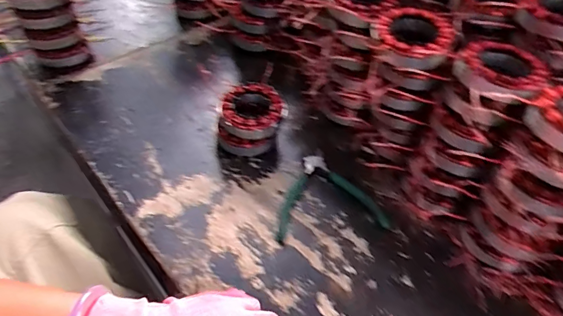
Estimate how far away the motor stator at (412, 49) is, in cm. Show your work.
Edges: (376, 37), (455, 37)
Physical size across the view ~ 9.1 cm
Size in the image = 455 - 376 = 79 px
Focal length ~ 400 px
Depth = focal length * physical size / size in the image = 400 * 9.1 / 79 = 46.1 cm
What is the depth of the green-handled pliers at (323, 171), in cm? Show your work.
Edges: (276, 225), (391, 226)
Physical size across the view ~ 14.7 cm
Size in the image = sqrt((391 - 276)**2 + (226 - 225)**2) = 115 px
Depth = focal length * physical size / size in the image = 400 * 14.7 / 115 = 51.1 cm
